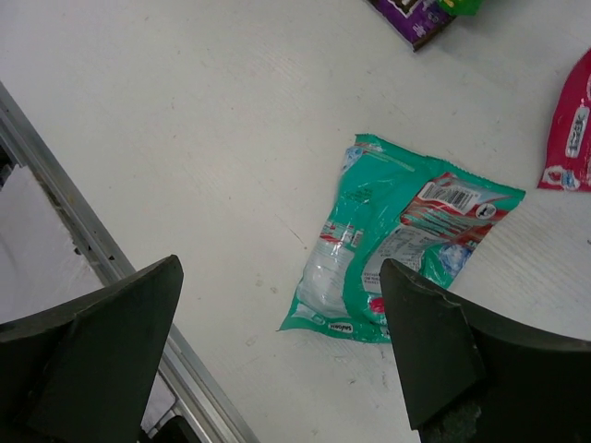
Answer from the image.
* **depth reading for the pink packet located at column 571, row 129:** 23 cm
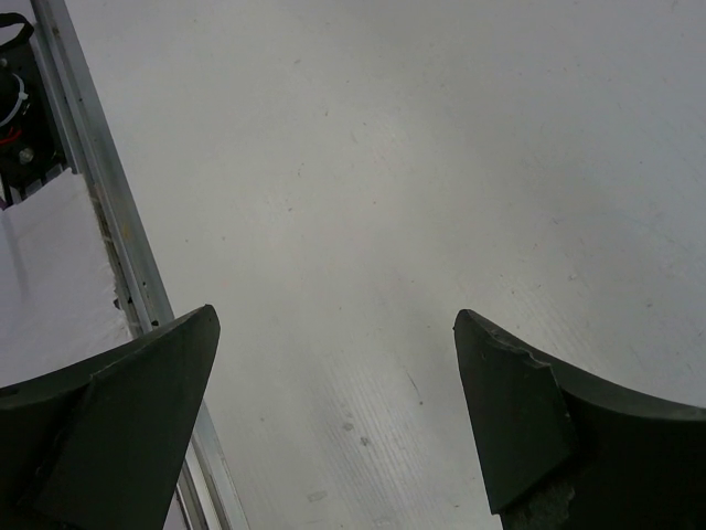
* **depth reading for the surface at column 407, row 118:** 35 cm
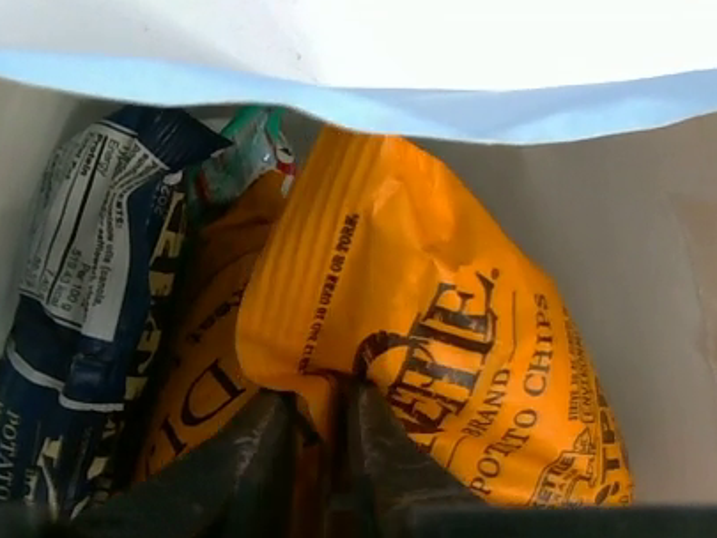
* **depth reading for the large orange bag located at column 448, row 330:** 13 cm
